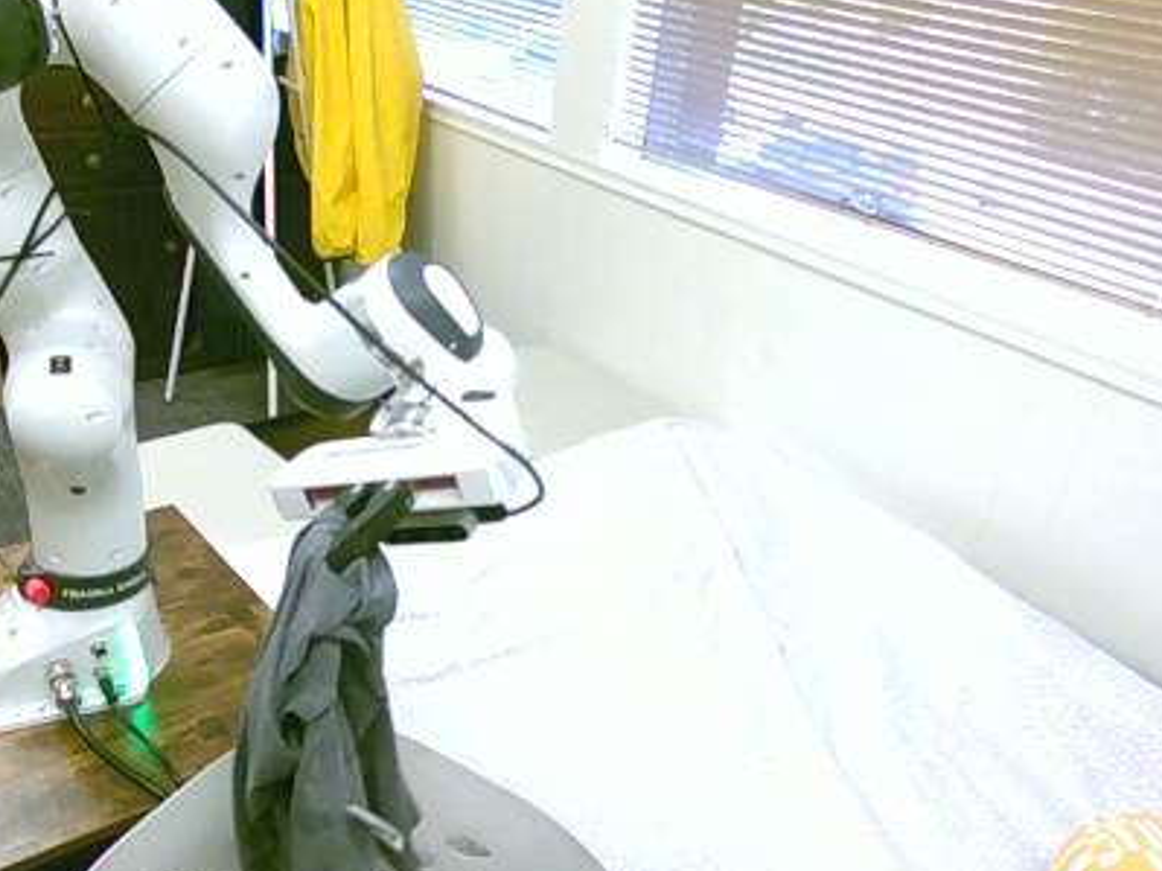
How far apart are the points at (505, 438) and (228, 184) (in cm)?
31.0
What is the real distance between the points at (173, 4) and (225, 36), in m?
0.042
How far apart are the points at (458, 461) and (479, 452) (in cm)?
1.7
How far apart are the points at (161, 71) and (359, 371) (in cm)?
27.8
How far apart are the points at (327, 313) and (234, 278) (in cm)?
8.3
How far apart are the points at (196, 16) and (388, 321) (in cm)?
26.8
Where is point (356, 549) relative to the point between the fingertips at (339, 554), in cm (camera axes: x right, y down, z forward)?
1.1, -0.4, 0.7
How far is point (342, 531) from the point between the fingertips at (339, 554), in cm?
1.7
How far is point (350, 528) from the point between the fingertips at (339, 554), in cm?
2.1
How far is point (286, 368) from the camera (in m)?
1.007
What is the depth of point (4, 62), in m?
0.832
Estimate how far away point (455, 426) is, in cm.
90.1
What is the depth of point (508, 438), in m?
0.849
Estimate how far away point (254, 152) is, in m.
0.907
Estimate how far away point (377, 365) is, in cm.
98.0
